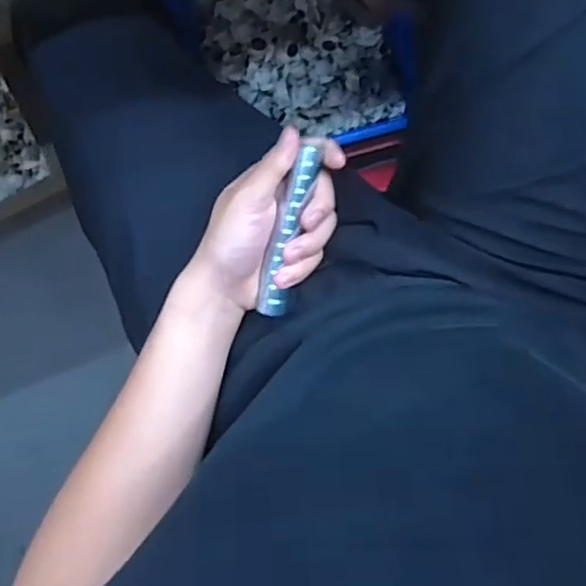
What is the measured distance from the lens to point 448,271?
0.457m

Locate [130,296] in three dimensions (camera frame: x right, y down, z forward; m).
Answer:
(-0.137, -0.002, 0.534)

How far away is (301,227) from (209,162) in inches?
6.02

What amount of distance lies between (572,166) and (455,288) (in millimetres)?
119

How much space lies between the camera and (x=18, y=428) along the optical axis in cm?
130.8

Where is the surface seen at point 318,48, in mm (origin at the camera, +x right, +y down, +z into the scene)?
(38, -376, 877)

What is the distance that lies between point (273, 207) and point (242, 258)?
0.044 meters

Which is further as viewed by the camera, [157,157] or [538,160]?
[157,157]

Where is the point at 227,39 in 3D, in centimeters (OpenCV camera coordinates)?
(-10.5, -39.8, 89.6)

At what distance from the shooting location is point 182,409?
1.516 feet

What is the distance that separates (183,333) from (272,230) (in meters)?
0.097

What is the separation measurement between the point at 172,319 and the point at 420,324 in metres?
0.176

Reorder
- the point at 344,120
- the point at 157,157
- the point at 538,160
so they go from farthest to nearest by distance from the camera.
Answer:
the point at 344,120
the point at 157,157
the point at 538,160

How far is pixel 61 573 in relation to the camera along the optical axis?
0.432 m

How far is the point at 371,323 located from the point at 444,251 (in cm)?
8.8

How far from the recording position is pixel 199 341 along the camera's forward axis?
462 millimetres

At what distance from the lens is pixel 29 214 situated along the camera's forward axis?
1139 mm

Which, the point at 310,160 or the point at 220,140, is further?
the point at 220,140

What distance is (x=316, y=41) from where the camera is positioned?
34.32 inches

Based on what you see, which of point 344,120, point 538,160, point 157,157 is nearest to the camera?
point 538,160

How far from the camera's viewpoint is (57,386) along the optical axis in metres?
1.320

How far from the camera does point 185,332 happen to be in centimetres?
45.9
